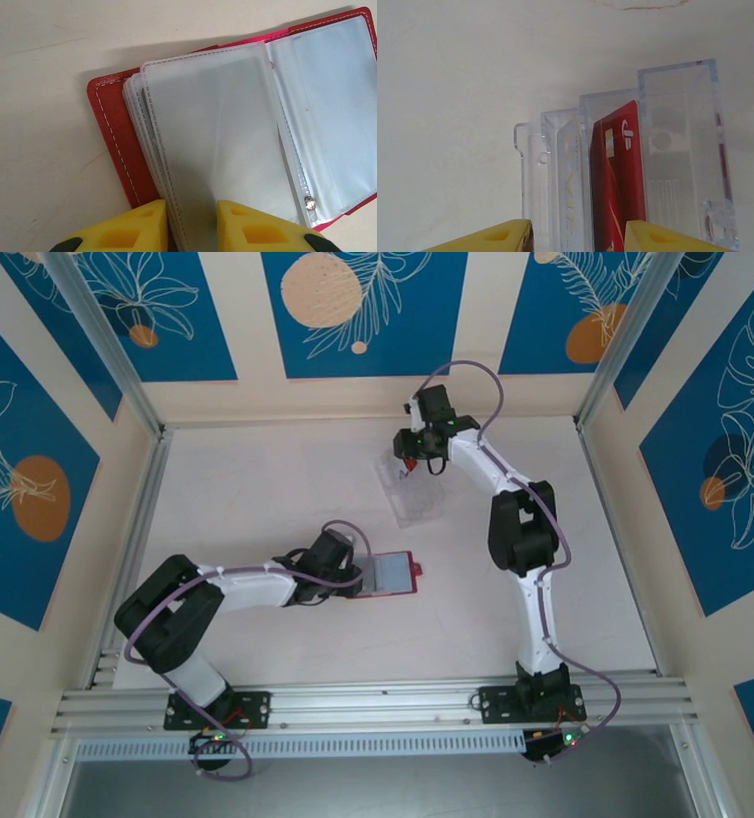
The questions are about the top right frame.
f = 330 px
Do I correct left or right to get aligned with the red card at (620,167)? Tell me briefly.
Right, I think.
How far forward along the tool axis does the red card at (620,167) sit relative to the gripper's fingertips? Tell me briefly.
Still 1 inch.
